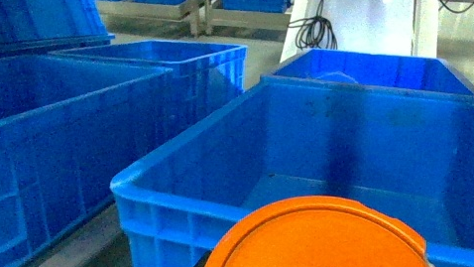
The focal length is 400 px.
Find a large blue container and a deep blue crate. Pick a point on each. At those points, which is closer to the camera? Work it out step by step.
Large blue container: at (432, 76), depth ≈ 96.3 cm
Deep blue crate: at (467, 191), depth ≈ 51.9 cm
Depths: 51.9 < 96.3
Closer to the camera: deep blue crate
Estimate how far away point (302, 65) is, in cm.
92.8
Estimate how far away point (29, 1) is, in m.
0.980
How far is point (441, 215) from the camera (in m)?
0.589
